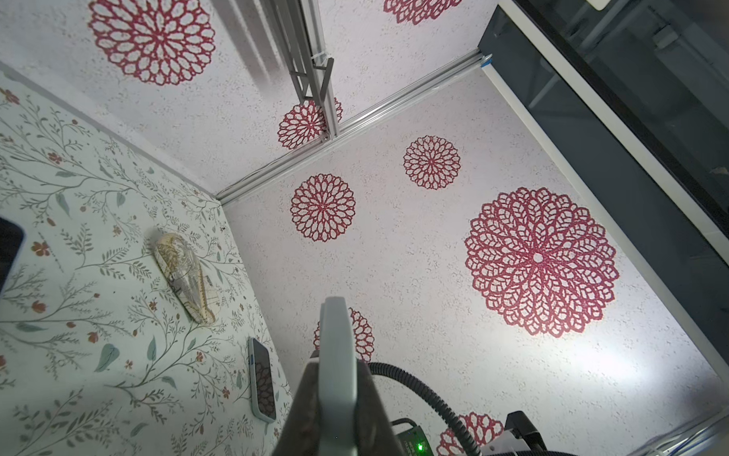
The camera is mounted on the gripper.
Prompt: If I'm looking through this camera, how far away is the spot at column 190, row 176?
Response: 26.3 inches

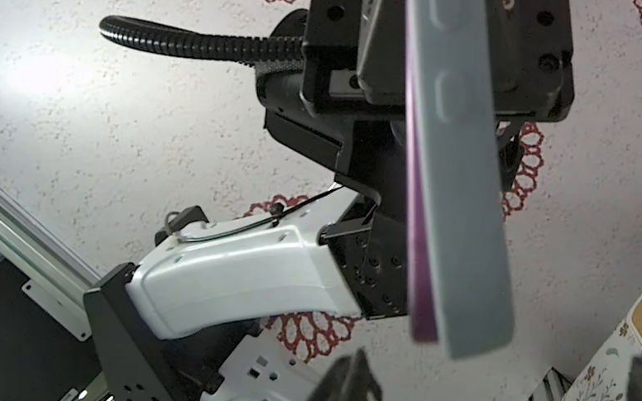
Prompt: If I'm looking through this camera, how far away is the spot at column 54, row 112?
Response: 33.3 inches

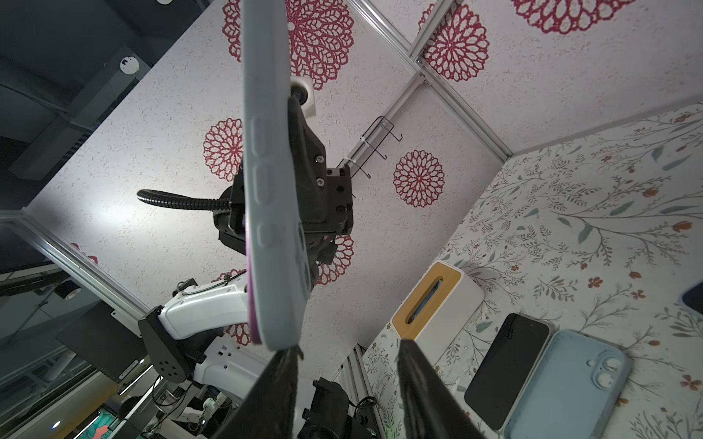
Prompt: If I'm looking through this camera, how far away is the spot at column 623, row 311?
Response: 11.4 inches

